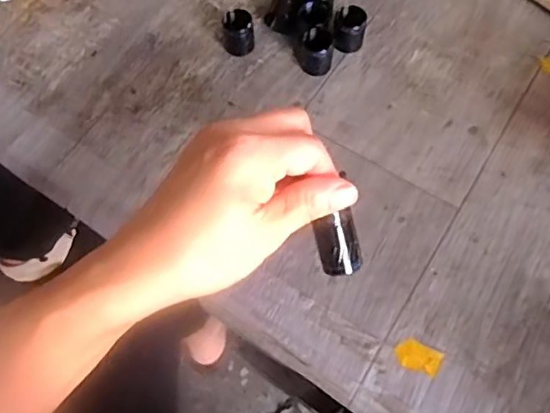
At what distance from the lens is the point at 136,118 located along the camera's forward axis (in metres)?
0.402

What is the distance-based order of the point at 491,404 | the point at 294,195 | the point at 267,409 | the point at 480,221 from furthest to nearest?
1. the point at 267,409
2. the point at 480,221
3. the point at 491,404
4. the point at 294,195

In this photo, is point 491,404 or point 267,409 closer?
point 491,404

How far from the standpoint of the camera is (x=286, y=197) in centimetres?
28.4

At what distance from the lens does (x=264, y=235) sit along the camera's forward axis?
276 millimetres

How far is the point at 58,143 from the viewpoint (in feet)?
1.299

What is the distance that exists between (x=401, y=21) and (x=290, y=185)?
0.212m

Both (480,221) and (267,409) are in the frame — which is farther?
(267,409)

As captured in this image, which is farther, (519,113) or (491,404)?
(519,113)

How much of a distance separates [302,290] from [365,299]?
0.123 ft

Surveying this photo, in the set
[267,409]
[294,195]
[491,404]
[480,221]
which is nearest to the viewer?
[294,195]

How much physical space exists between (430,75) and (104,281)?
0.893ft

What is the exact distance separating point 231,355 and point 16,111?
2.630 feet

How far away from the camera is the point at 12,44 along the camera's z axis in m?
0.432

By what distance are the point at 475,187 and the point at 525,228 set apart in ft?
0.122

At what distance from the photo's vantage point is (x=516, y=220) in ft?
1.212

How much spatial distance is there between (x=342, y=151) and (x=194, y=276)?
16.1 cm

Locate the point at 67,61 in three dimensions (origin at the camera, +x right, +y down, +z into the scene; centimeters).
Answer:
(-16.2, -11.4, 42.3)

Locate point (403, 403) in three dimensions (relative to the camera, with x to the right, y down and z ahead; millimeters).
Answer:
(68, 105, 328)

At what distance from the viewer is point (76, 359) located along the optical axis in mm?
282

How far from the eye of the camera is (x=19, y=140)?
39.6 centimetres

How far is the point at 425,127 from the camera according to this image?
1.295 feet
